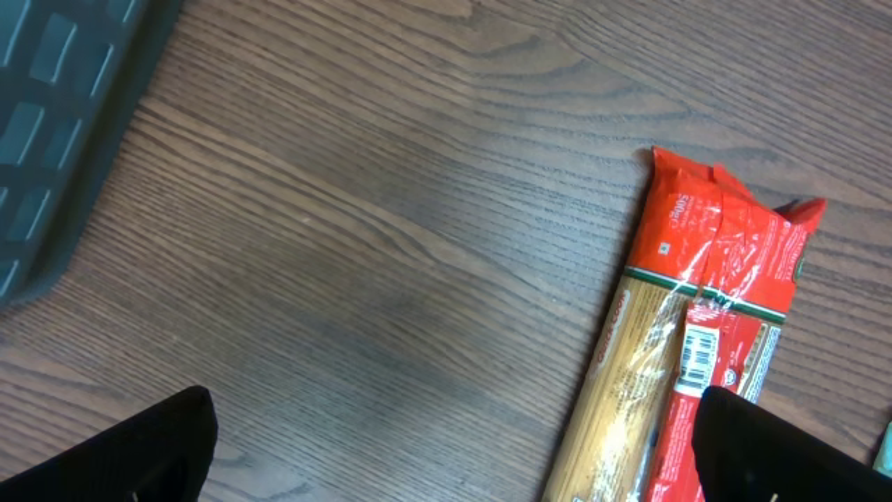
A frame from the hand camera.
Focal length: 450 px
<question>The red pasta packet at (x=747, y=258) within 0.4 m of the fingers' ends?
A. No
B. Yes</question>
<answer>B.</answer>
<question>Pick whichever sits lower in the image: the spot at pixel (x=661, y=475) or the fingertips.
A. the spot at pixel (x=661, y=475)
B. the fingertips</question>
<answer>A.</answer>
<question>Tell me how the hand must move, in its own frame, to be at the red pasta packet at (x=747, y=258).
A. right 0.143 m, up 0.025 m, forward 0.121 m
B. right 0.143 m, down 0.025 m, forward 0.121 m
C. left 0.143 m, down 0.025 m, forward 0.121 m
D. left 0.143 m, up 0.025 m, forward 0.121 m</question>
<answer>B.</answer>
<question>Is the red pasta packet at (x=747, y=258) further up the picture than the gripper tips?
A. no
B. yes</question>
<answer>B.</answer>
